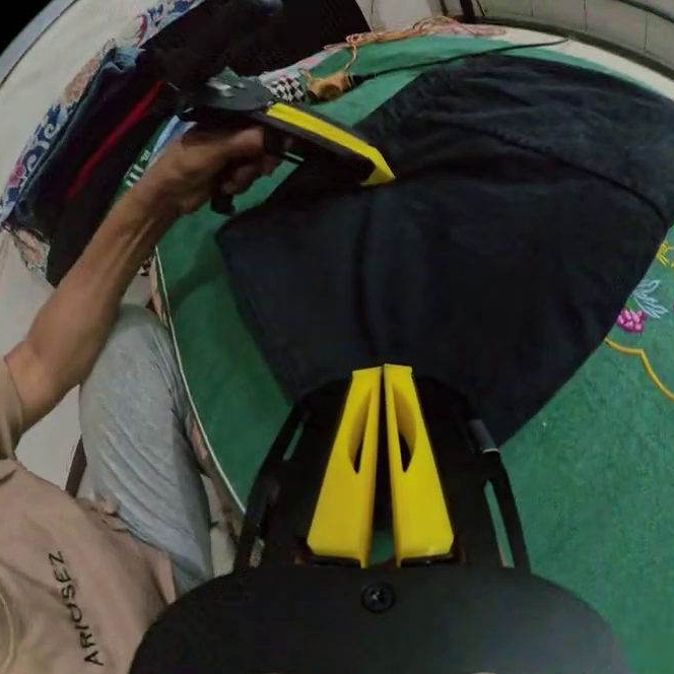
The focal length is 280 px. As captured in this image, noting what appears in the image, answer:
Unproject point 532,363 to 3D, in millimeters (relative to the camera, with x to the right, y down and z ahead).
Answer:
(105, 12, 130)

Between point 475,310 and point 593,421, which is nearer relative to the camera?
point 593,421

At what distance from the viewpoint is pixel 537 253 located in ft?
0.491

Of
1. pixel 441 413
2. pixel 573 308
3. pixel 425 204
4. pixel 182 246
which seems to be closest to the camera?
pixel 441 413

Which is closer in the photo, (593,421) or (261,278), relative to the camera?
(593,421)

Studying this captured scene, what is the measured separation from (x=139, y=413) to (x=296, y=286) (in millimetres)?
242

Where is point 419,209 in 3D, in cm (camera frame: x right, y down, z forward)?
(5.9, -9.8, 20.1)

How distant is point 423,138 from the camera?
231mm

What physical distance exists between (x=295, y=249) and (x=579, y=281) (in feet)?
0.699

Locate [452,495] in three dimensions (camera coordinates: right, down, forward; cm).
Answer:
(2.8, 4.0, 6.0)

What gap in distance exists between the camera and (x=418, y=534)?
0.053m

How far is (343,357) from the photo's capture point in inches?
7.23

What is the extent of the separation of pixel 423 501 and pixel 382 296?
0.141m

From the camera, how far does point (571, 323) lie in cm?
12.7

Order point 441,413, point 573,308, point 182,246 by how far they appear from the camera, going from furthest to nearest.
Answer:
point 182,246 → point 573,308 → point 441,413

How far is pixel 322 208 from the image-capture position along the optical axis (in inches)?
9.68

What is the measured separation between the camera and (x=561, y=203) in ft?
0.503

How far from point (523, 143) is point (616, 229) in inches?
4.23

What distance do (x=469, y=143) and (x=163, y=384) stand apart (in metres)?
0.394

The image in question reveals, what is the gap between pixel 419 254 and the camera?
18.7 cm

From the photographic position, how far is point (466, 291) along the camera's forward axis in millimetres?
164

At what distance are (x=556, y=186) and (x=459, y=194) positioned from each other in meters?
0.078
